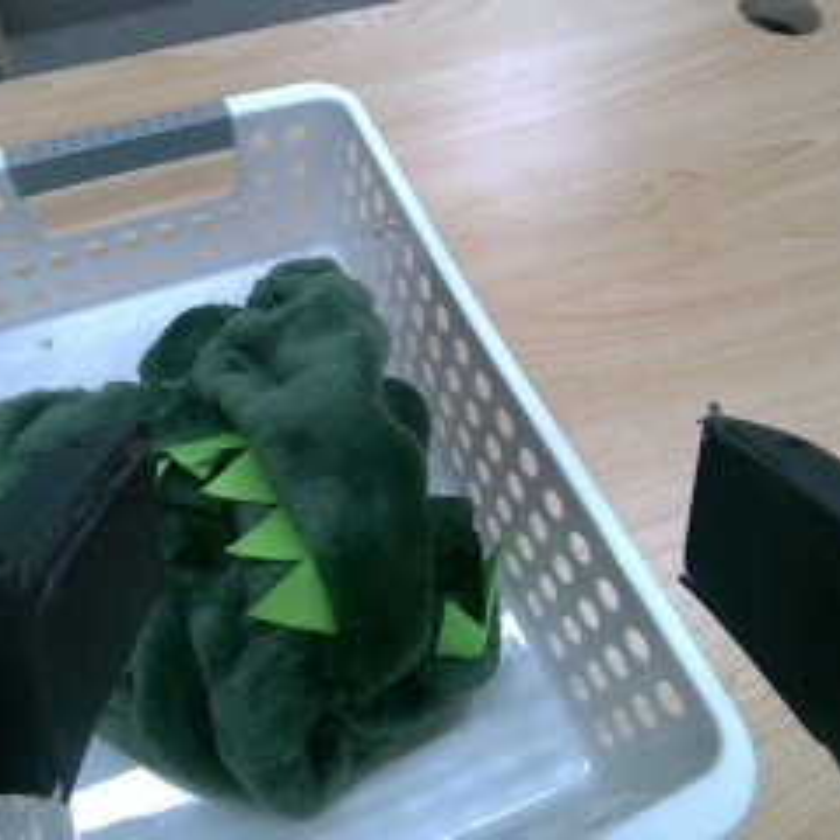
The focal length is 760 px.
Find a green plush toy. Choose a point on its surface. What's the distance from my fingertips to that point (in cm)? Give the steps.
Where the fingertips would meet: at (411, 470), depth ≈ 11.4 cm
Green plush toy: at (316, 645), depth ≈ 16.4 cm
Ahead = object depth - fingertip depth = 16.4 - 11.4 = 5.0 cm
Right of the fingertips ≈ -1.6 cm
Down from the fingertips ≈ 4.1 cm
Distance = √(ahead² + right² + down²) = √(5.0² + (-1.6)² + 4.1²) = 6.7 cm
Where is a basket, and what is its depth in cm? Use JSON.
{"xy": [596, 743], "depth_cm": 22.2}
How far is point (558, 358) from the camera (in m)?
0.310
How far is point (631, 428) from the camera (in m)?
0.293
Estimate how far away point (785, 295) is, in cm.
33.1
